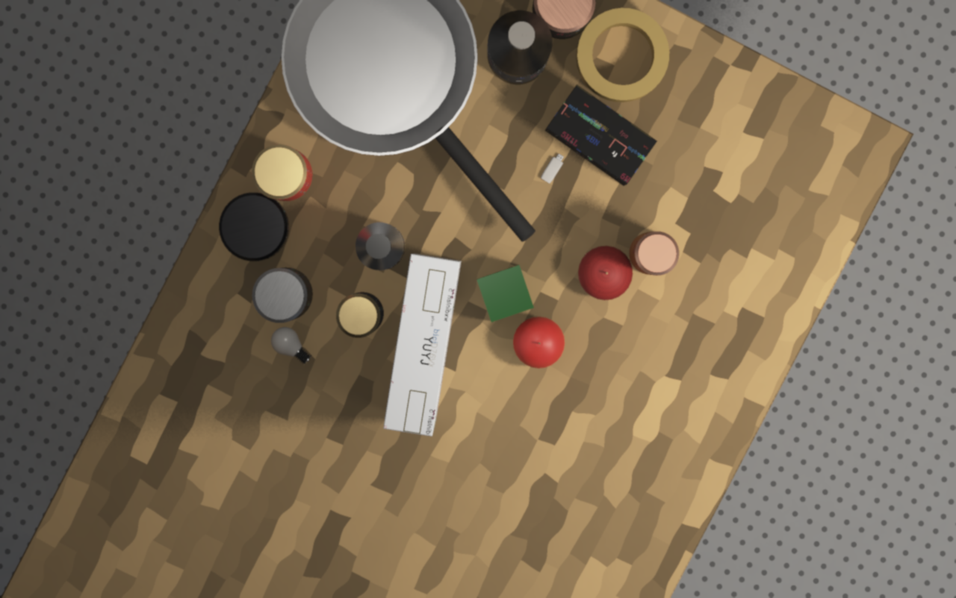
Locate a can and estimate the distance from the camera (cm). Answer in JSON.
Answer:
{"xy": [253, 226], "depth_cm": 335.2}

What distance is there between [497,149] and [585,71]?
0.492ft

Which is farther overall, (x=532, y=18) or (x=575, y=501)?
(x=575, y=501)

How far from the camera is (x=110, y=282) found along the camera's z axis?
163.57 inches

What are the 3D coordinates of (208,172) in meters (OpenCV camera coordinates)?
(-0.410, -0.193, 4.152)

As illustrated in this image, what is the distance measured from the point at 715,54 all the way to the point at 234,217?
629mm

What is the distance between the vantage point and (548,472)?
11.131 ft

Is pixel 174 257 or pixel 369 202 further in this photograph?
pixel 174 257

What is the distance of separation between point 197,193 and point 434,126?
881 millimetres

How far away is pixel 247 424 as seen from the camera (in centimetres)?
339.1

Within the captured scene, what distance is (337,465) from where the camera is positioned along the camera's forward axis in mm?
3392

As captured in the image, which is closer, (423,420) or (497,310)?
(423,420)

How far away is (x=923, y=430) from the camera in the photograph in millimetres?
4159

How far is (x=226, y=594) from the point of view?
3395 millimetres

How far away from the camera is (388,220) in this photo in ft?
11.11

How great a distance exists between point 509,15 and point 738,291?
476 mm

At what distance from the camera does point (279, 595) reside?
3395mm

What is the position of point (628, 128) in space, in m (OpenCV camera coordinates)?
(0.183, -0.206, 3.308)
